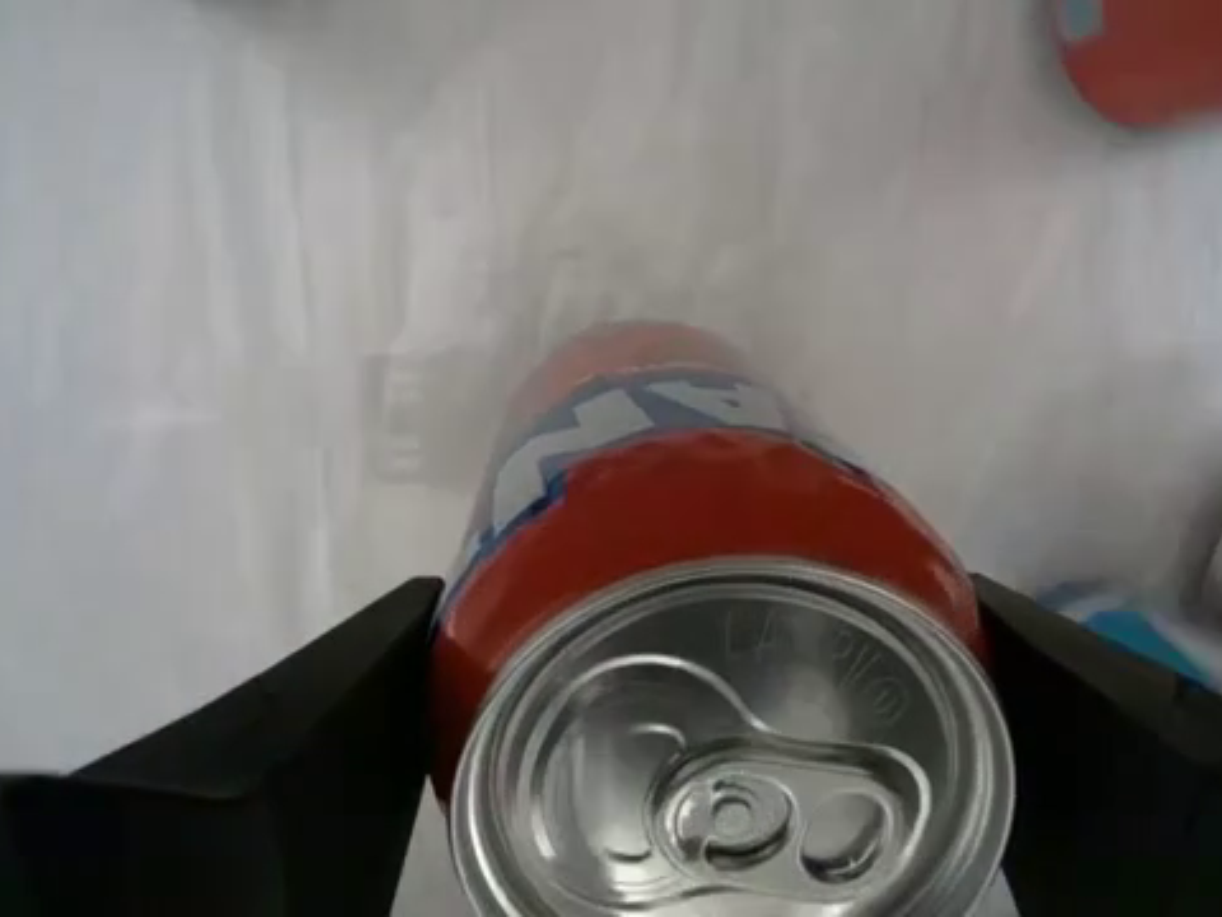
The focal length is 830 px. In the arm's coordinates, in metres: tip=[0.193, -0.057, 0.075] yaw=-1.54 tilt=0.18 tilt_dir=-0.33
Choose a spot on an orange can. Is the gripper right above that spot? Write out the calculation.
Orange can: pixel (716, 635)
Going straight down, the gripper lands at: (671, 610)
Gap right in the image ≈ -0.001 m
Gap up in the image ≈ 0.009 m, after correcting for the viewing angle (in raw pixels, the point is below the landing spot)
Image right, in the arm's axes = (cos(yaw), sin(yaw)) = (cos(-1.54), sin(-1.54)) = (0.031, -1.000)
Image up, in the arm's axes = (-sin(yaw), cos(yaw)) = (1.000, 0.031)
Move = gap right × image right + gap up × image up = -0.001 × (0.031, -1.000) + 0.009 × (1.000, 0.031) = (0.009, 0.001) m
Goal = tip + move = (0.193, -0.057) + (0.009, 0.001) = (0.202, -0.056) m
Length of the move = √(0.009² + 0.001²) = 0.009 m
Lined up (within 0.02 m)? 0.009 < 0.02, so yes
